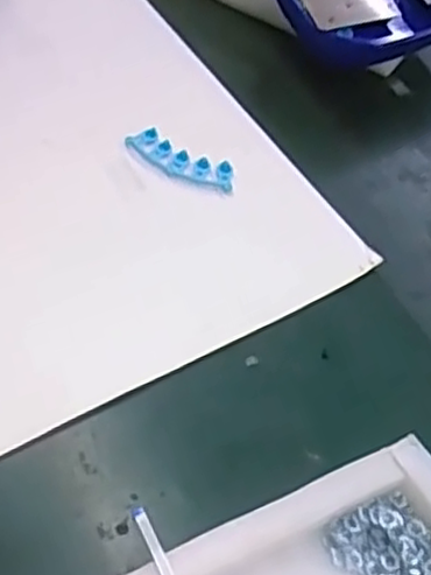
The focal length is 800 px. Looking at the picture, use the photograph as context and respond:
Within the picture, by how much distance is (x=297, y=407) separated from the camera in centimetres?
53.9

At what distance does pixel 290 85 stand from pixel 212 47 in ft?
0.319

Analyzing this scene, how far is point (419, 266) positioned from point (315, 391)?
14.1 cm

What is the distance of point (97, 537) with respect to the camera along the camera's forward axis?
470 mm

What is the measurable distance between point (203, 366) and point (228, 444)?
53 mm

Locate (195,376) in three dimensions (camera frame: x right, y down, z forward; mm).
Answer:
(-14, 59, 537)

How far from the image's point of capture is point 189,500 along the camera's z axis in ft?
1.661

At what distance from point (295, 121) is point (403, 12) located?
0.139 m

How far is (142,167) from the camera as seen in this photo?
0.650 metres

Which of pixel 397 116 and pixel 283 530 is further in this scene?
pixel 397 116

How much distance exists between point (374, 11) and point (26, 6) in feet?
1.028

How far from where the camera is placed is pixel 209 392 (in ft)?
1.762

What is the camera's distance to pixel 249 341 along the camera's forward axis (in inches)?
21.81

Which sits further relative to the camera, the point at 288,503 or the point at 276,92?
the point at 276,92

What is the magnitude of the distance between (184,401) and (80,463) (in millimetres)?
82

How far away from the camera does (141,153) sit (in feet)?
2.127

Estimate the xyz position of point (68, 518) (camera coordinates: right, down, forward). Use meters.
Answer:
(-0.087, 0.135, 0.472)

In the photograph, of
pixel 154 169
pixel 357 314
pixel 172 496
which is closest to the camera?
pixel 172 496

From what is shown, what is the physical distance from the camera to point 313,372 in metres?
0.550

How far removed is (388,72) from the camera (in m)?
0.725

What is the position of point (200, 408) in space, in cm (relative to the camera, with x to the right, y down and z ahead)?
(-1.0, 8.0, 53.3)

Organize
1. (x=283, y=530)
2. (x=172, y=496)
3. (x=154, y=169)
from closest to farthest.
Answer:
(x=283, y=530)
(x=172, y=496)
(x=154, y=169)

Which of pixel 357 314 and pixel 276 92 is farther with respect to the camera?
pixel 276 92
